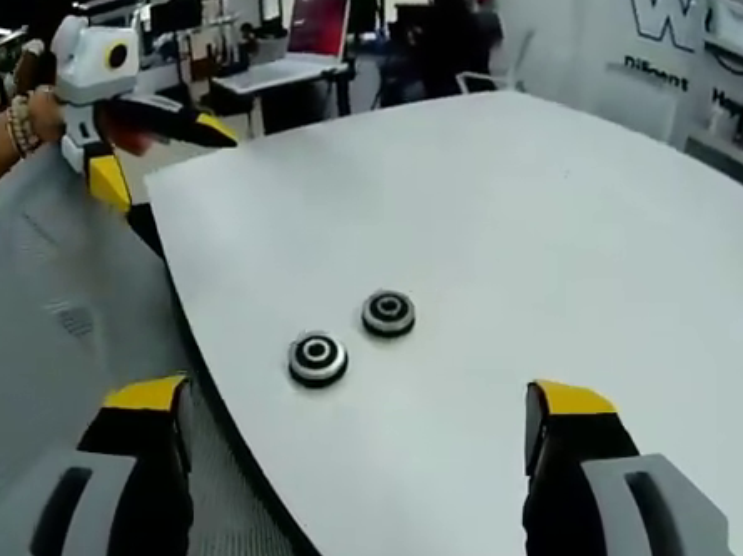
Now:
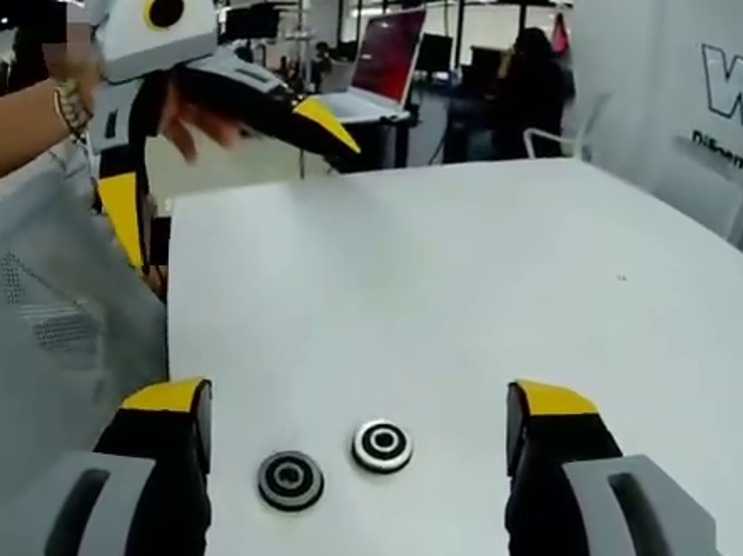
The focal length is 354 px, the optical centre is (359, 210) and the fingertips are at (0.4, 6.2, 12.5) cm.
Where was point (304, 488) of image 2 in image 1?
[331, 360]
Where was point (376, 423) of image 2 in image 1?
[379, 294]
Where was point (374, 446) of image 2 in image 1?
[381, 311]
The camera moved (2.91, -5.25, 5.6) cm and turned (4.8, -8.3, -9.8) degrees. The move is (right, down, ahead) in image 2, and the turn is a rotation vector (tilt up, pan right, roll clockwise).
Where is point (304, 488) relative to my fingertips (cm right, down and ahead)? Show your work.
Match in image 1: (331, 360)
Lens distortion: too large to triangulate
Depth ~ 16.9 cm
Right of the camera ~ -3.5 cm
Down from the camera ~ 17.4 cm
From the fingertips = (right, down, depth) - fingertips = (-3.5, 17.4, 16.9) - (0.4, 6.2, 12.5) = (-3.9, 11.2, 4.4) cm
Between the fingers? no
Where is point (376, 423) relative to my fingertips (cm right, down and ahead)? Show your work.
Match in image 1: (379, 294)
Lens distortion: too large to triangulate
Depth ~ 21.9 cm
Right of the camera ~ 1.2 cm
Down from the camera ~ 15.1 cm
From the fingertips = (right, down, depth) - fingertips = (1.2, 15.1, 21.9) - (0.4, 6.2, 12.5) = (0.8, 8.9, 9.4) cm
Between the fingers? no
